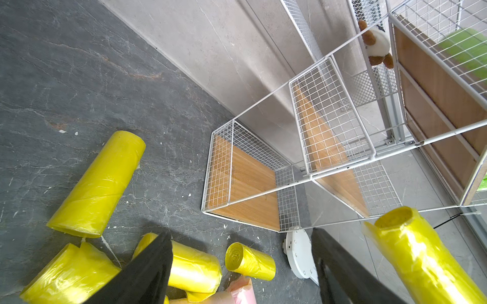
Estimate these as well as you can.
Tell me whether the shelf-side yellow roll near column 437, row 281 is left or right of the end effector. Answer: right
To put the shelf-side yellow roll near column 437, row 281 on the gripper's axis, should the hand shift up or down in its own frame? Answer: down
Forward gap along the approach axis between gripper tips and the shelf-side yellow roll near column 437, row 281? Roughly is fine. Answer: approximately 1 in
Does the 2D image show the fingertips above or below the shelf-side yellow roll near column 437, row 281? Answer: above
